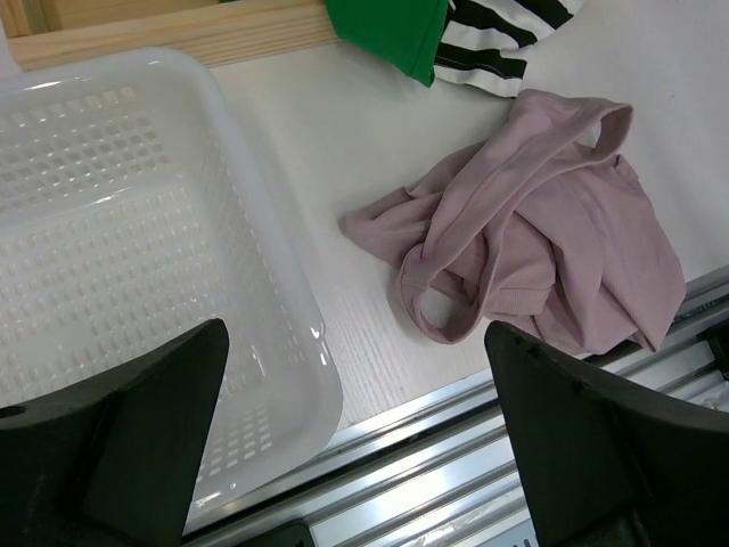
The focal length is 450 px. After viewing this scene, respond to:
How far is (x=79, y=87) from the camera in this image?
26.0cm

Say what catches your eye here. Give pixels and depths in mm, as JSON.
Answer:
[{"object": "white basket", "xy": [285, 262], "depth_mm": 263}]

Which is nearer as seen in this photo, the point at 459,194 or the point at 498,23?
the point at 459,194

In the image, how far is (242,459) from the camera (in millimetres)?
251

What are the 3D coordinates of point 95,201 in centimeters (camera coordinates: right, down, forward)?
(-21.0, -5.9, 34.0)

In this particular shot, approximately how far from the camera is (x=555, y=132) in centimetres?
39.2

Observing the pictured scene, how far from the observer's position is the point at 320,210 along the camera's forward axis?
379mm

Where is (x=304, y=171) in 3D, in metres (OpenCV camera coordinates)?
(-0.053, -0.091, 0.383)

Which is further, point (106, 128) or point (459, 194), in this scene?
point (459, 194)

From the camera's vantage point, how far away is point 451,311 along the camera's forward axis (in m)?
0.383

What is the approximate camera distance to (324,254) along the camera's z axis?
0.374 meters

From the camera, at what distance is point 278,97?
0.389m

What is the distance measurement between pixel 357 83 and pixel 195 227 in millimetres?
195

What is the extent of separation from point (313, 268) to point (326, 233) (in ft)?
0.106

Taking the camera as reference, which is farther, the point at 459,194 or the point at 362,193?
the point at 362,193

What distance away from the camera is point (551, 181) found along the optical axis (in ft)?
1.204

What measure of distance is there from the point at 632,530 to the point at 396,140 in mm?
369

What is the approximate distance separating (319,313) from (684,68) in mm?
503
